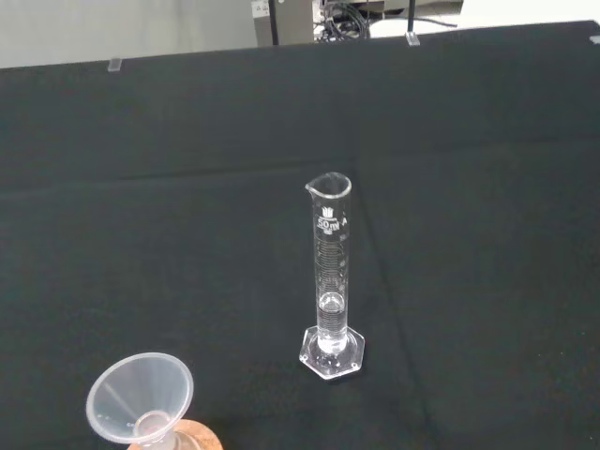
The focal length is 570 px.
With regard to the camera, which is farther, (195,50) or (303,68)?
(195,50)

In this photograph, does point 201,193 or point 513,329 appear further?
point 201,193

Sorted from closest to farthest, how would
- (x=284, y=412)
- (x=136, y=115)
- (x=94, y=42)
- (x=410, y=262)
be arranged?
(x=284, y=412), (x=410, y=262), (x=136, y=115), (x=94, y=42)

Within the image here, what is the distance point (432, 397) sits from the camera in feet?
1.615

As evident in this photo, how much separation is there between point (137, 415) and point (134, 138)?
504 millimetres

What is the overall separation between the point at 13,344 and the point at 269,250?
0.868 feet

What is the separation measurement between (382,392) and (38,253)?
40.2 centimetres

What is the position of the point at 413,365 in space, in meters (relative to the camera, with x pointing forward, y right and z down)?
(0.515, 0.100, 0.125)

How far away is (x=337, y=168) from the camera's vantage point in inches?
28.83

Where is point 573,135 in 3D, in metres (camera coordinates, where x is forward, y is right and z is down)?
(0.765, 0.358, -0.120)

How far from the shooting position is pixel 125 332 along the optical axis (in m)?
0.554

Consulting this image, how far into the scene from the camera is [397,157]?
743mm

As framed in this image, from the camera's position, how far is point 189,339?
21.42 inches

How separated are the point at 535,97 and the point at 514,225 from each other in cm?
28.4

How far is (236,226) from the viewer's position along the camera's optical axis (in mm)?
658

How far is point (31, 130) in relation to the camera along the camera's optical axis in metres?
0.819

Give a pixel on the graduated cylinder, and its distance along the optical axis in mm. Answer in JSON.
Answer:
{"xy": [330, 277], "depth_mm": 447}

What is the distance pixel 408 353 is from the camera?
0.525 m
